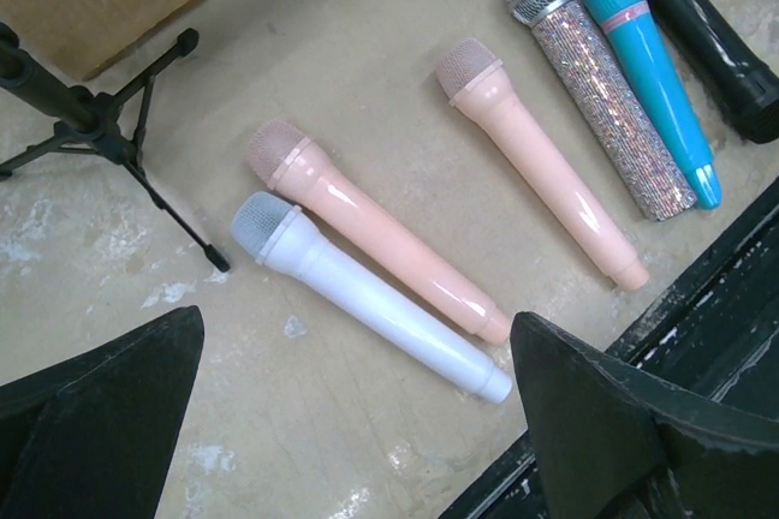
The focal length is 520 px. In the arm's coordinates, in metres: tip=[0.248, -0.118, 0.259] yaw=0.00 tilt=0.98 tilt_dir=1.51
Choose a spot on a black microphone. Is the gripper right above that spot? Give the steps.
Black microphone: pixel (755, 97)
Where the gripper would land: (340, 309)
Offset right in the image ~ 0.325 m
Offset up in the image ~ 0.169 m
Image right, in the arm's axes = (cos(yaw), sin(yaw)) = (cos(0.00), sin(0.00)) = (1.000, 0.000)
Image up, in the arm's axes = (-sin(yaw), cos(yaw)) = (0.000, 1.000)
Move = offset right * image right + offset up * image up = 0.325 * (1.000, 0.000) + 0.169 * (0.000, 1.000) = (0.325, 0.169) m
New position = tip + move = (0.248, -0.118) + (0.325, 0.169) = (0.573, 0.051) m
Distance to move = sqrt(0.325**2 + 0.169**2) = 0.366 m
Lined up (within 0.02 m)? 0.366 >= 0.02, so no
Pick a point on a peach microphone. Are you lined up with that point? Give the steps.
Peach microphone: pixel (469, 71)
Where the gripper would land: (340, 309)
Offset right in the image ~ 0.090 m
Offset up in the image ~ 0.173 m
Image right, in the arm's axes = (cos(yaw), sin(yaw)) = (cos(0.00), sin(0.00)) = (1.000, 0.000)
Image up, in the arm's axes = (-sin(yaw), cos(yaw)) = (0.000, 1.000)
Move = offset right * image right + offset up * image up = 0.090 * (1.000, 0.000) + 0.173 * (0.000, 1.000) = (0.090, 0.173) m
New position = tip + move = (0.248, -0.118) + (0.090, 0.173) = (0.338, 0.055) m
Distance to move = sqrt(0.090**2 + 0.173**2) = 0.195 m
Lined up (within 0.02 m)? 0.195 >= 0.02, so no
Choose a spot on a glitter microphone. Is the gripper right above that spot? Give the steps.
Glitter microphone: pixel (542, 5)
Where the gripper would land: (340, 309)
Offset right in the image ~ 0.150 m
Offset up in the image ~ 0.232 m
Image right, in the arm's axes = (cos(yaw), sin(yaw)) = (cos(0.00), sin(0.00)) = (1.000, 0.000)
Image up, in the arm's axes = (-sin(yaw), cos(yaw)) = (0.000, 1.000)
Move = offset right * image right + offset up * image up = 0.150 * (1.000, 0.000) + 0.232 * (0.000, 1.000) = (0.150, 0.232) m
New position = tip + move = (0.248, -0.118) + (0.150, 0.232) = (0.398, 0.114) m
Distance to move = sqrt(0.150**2 + 0.232**2) = 0.276 m
Lined up (within 0.02 m)? 0.276 >= 0.02, so no
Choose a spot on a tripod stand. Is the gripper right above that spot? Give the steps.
Tripod stand: pixel (87, 129)
Where the gripper would land: (340, 309)
Offset right in the image ~ -0.150 m
Offset up in the image ~ 0.102 m
Image right, in the arm's axes = (cos(yaw), sin(yaw)) = (cos(0.00), sin(0.00)) = (1.000, 0.000)
Image up, in the arm's axes = (-sin(yaw), cos(yaw)) = (0.000, 1.000)
Move = offset right * image right + offset up * image up = -0.150 * (1.000, 0.000) + 0.102 * (0.000, 1.000) = (-0.150, 0.102) m
New position = tip + move = (0.248, -0.118) + (-0.150, 0.102) = (0.098, -0.016) m
Distance to move = sqrt((-0.150)**2 + 0.102**2) = 0.181 m
Lined up (within 0.02 m)? 0.181 >= 0.02, so no
